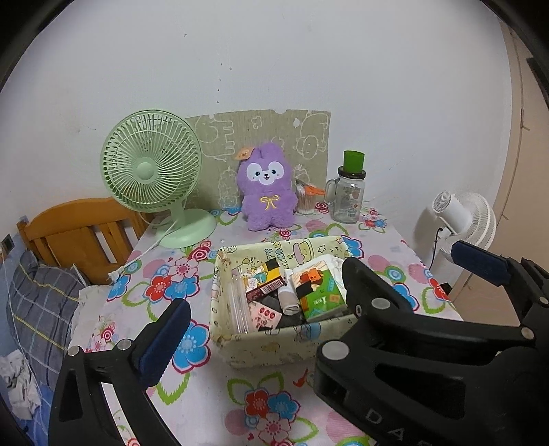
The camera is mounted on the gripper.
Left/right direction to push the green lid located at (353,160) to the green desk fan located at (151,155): left.
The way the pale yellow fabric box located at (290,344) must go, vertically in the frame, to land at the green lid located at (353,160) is up.
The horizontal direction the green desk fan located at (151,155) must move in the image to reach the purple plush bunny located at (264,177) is right.
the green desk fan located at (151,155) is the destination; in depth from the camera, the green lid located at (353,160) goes closer
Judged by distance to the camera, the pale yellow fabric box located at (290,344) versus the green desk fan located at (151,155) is closer.
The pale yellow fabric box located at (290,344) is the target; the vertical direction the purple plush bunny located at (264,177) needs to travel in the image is down.
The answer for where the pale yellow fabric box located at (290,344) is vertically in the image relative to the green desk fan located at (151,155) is down.
